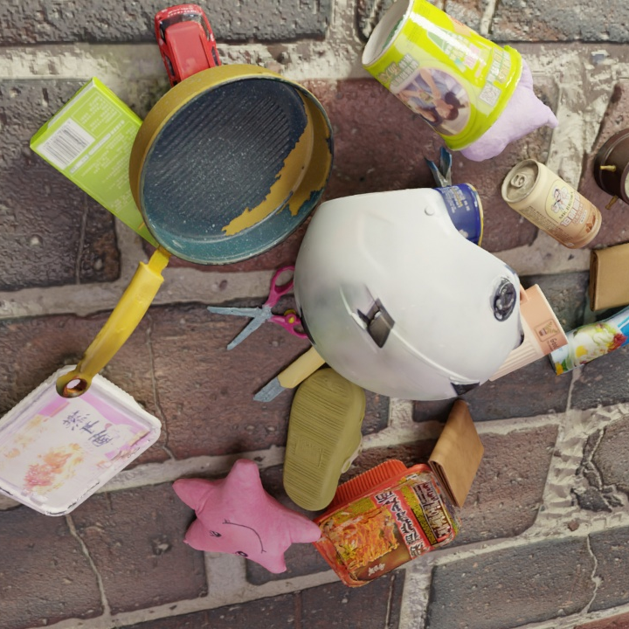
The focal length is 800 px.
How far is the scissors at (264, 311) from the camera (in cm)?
89.8
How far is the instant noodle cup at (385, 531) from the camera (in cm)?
109.4
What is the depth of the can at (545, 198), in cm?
91.2
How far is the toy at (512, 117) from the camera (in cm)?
84.4
